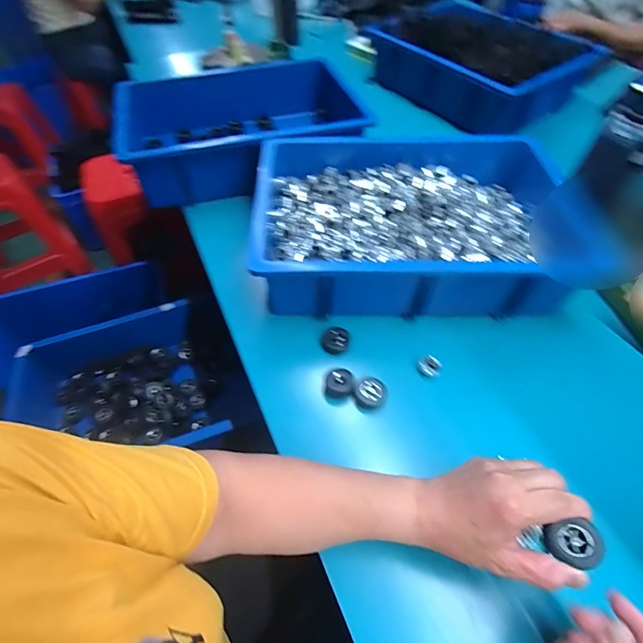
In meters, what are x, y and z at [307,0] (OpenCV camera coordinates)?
(-0.060, -1.309, 1.489)

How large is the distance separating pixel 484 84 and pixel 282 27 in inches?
28.09

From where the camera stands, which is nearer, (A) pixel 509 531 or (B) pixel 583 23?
(A) pixel 509 531

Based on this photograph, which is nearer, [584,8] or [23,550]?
[23,550]

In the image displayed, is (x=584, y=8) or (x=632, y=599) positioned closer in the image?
(x=632, y=599)

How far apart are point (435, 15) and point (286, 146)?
0.686 m

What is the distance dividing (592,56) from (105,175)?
1420 millimetres

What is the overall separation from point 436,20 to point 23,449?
47.39 inches

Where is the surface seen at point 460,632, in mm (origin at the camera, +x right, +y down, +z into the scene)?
(126, 283, 332)

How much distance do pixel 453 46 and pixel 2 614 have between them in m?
1.148

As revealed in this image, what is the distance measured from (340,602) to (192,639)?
0.562 ft

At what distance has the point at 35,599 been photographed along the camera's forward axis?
16.4 cm

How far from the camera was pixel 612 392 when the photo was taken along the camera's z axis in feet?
1.641

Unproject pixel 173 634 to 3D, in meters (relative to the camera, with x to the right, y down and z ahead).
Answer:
(-0.089, 0.188, 0.215)

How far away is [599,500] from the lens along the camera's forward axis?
45.5 cm

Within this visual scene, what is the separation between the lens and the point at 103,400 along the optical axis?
2.335 ft

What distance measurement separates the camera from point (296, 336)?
1.675 feet

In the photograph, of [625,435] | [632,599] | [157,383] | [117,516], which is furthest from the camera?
[157,383]

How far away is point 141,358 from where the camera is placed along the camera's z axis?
0.742m

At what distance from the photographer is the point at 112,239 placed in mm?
1520

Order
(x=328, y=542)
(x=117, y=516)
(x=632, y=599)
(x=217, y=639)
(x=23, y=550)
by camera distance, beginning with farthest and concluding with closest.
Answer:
(x=632, y=599) > (x=328, y=542) > (x=217, y=639) > (x=117, y=516) > (x=23, y=550)

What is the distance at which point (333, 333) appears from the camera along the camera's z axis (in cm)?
49.3

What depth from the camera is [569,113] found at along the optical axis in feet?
3.165
